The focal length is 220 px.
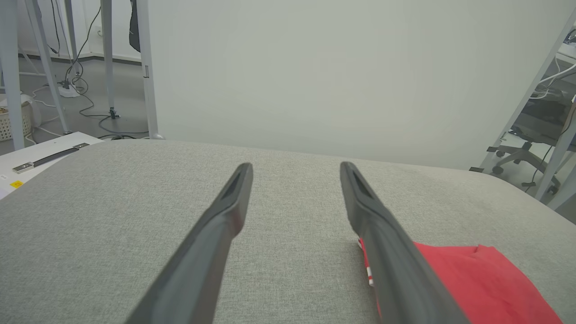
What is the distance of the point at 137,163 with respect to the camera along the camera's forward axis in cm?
34.3

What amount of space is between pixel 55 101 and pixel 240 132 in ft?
3.016

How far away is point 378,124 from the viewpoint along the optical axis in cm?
67.5

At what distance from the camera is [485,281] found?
21.5 centimetres

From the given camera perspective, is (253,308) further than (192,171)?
No

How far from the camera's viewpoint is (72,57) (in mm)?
1801

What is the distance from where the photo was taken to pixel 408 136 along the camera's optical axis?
27.46 inches

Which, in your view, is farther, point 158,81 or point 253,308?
point 158,81

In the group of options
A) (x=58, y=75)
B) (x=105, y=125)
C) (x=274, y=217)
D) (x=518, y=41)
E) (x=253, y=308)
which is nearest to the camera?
(x=253, y=308)

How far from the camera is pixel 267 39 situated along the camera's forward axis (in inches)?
21.79

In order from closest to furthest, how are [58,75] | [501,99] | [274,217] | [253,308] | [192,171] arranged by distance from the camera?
[253,308], [274,217], [192,171], [501,99], [58,75]

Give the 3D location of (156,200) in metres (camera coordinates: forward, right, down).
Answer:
(0.276, -0.167, 0.057)

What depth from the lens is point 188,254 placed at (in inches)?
2.52

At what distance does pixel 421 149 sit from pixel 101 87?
6.775 ft

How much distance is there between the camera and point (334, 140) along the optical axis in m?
0.695

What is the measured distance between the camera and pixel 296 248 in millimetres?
249

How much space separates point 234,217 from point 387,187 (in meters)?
0.380

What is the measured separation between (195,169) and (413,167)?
1.577ft

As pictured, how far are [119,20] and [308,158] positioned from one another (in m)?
2.620

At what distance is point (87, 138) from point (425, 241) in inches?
37.30

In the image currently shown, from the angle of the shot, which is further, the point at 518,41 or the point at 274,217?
the point at 518,41

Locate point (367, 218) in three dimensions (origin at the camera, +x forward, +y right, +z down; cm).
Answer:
(7.9, 2.9, 2.3)

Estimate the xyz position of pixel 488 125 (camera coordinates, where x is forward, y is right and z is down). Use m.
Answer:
(0.692, 0.653, -0.097)
